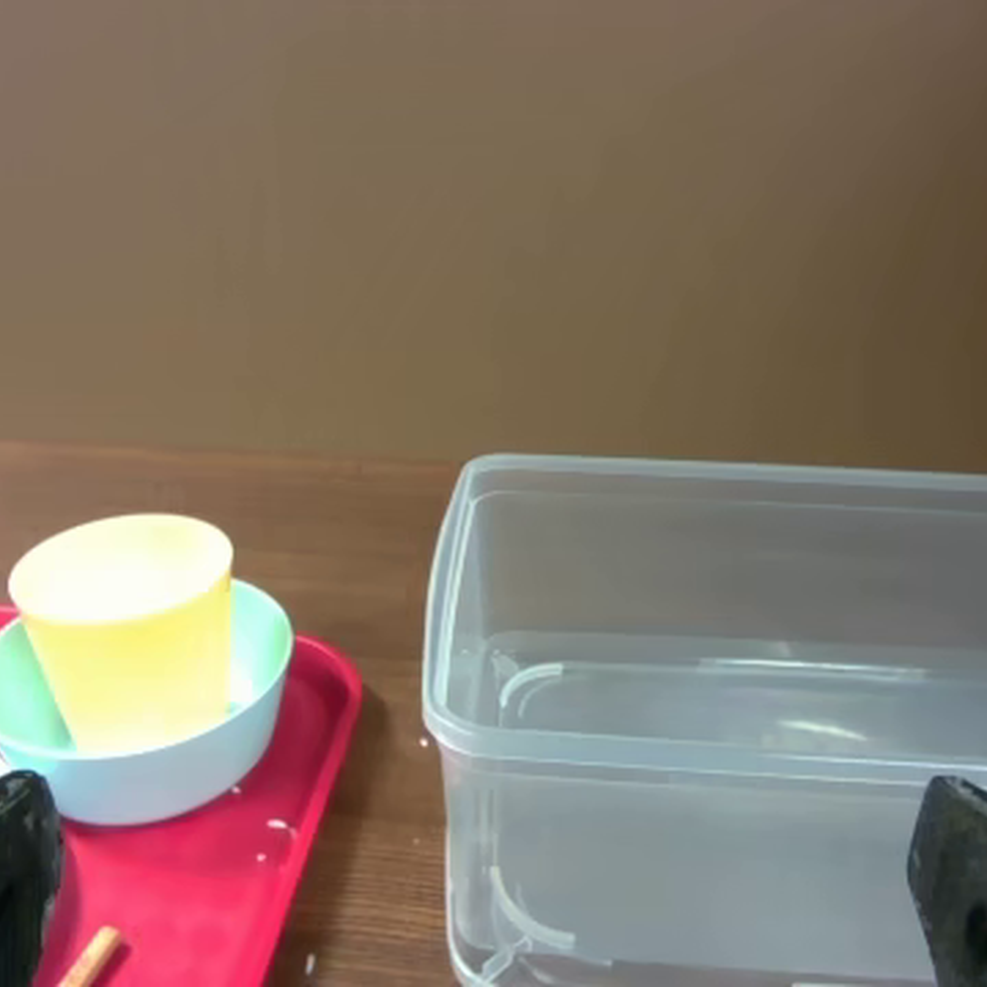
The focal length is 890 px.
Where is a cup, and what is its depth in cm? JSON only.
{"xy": [119, 588], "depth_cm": 30.8}
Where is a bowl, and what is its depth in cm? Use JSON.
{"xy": [119, 785], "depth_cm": 30.1}
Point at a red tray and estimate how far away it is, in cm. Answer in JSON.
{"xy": [185, 881], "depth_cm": 30.1}
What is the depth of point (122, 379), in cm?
62.3
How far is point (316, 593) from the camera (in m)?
0.47
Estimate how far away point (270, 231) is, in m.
0.57
